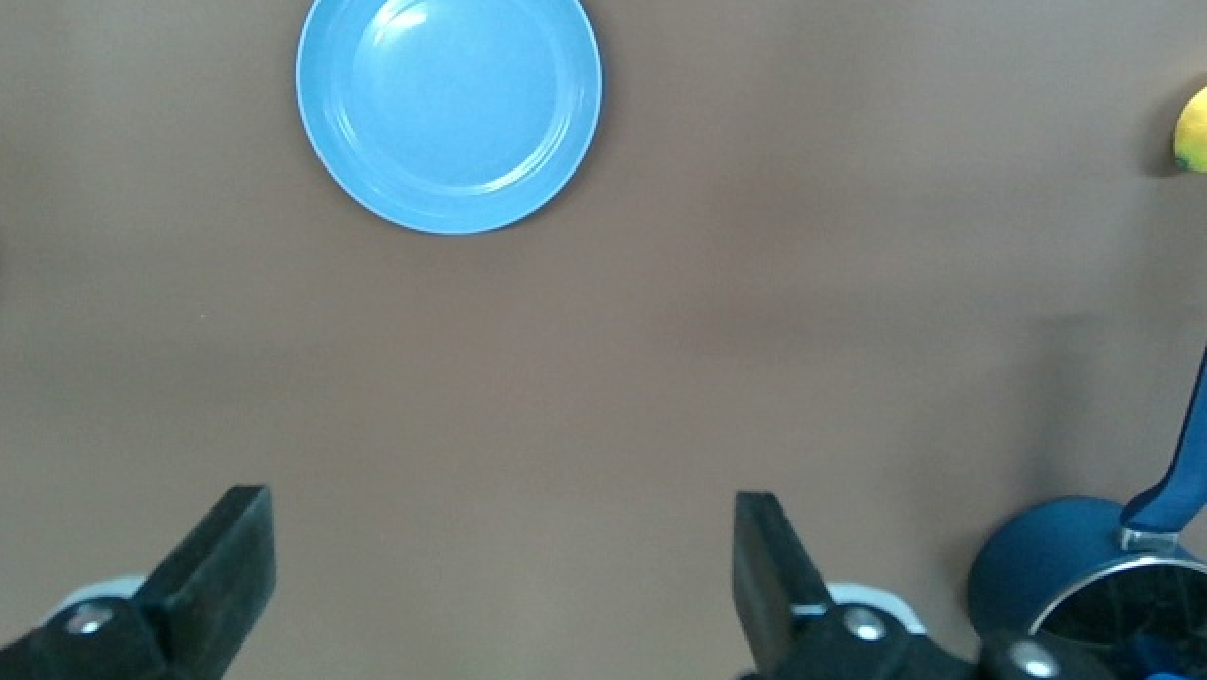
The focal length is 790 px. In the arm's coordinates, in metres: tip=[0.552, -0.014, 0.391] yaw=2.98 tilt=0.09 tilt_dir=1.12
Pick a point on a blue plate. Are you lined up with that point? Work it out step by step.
Blue plate: pixel (447, 59)
Going straight down, the gripper lands at: (555, 199)
Offset right in the image ≈ -0.071 m
Offset up in the image ≈ 0.096 m
Image right, in the arm's axes = (cos(yaw), sin(yaw)) = (cos(2.98), sin(2.98)) = (-0.987, 0.161)
Image up, in the arm's axes = (-sin(yaw), cos(yaw)) = (-0.161, -0.987)
Move = offset right × image right + offset up × image up = -0.071 × (-0.987, 0.161) + 0.096 × (-0.161, -0.987) = (0.055, -0.106) m
Target = tip + move = (0.552, -0.014) + (0.055, -0.106) = (0.607, -0.120) m
Length of the move = √(0.055² + (-0.106)²) = 0.119 m
Lined up (within 0.02 m)? 0.119 ≥ 0.02, so no
